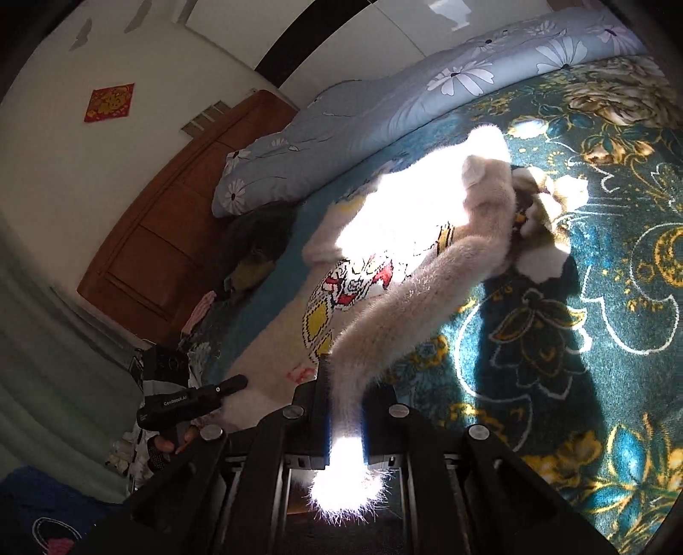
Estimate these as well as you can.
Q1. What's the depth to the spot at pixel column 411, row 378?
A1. about 0.21 meters

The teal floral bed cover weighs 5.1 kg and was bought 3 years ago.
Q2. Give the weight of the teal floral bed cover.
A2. 5.1 kg

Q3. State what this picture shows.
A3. A gripper holds part of a fuzzy, pale sweater that is lying on a bed with a patterned cover.

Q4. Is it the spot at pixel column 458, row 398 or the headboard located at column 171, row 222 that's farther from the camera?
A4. the headboard located at column 171, row 222

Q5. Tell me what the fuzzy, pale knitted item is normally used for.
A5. Wearing to keep warm

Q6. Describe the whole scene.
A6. In a bedroom, a black gripper is holding a fuzzy, pale sweater with a colorful design on a bed covered in a teal floral blanket. A light blue quilt with white flowers lies along the far side, next to a brown wooden headboard. A red and gold decoration hangs on the pale wall, a green curtain is at the left, and a second black gripper device is being held nearby.

